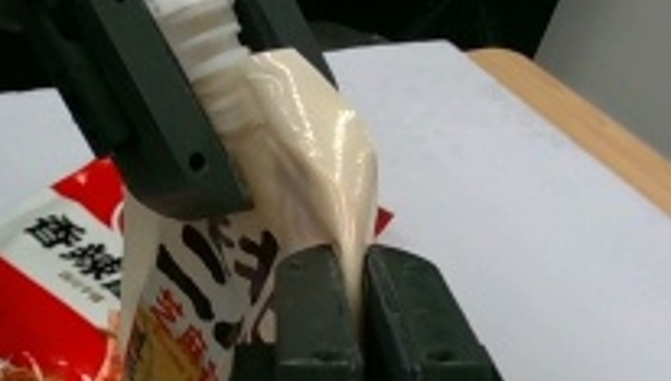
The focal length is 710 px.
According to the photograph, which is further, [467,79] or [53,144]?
[467,79]

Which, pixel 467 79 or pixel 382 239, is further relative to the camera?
pixel 467 79

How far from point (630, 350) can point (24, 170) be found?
0.333 m

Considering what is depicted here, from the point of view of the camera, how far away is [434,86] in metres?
0.538

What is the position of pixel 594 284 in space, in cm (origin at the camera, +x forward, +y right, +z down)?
(38.9, 13.9, 5.2)

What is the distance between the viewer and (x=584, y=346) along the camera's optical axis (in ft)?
1.149

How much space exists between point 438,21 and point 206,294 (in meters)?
1.487

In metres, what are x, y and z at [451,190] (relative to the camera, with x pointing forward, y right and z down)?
(0.437, 0.069, 0.001)

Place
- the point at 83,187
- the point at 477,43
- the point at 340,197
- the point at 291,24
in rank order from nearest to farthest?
the point at 340,197 < the point at 291,24 < the point at 83,187 < the point at 477,43

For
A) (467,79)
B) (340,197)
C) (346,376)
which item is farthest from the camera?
(467,79)

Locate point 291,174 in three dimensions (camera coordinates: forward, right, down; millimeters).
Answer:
(104, -7, -2)

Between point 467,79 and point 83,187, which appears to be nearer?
point 83,187

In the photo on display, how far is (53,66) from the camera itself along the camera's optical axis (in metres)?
0.111

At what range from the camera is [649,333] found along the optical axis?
36.5 centimetres

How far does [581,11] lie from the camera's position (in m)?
1.645

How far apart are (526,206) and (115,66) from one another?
36.3 centimetres

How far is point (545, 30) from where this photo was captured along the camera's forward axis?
1.680m

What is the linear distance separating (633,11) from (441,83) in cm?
116.5

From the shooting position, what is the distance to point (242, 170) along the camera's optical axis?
0.384ft

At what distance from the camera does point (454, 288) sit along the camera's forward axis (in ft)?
1.208

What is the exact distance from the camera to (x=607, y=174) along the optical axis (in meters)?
0.480

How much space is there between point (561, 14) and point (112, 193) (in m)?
1.508
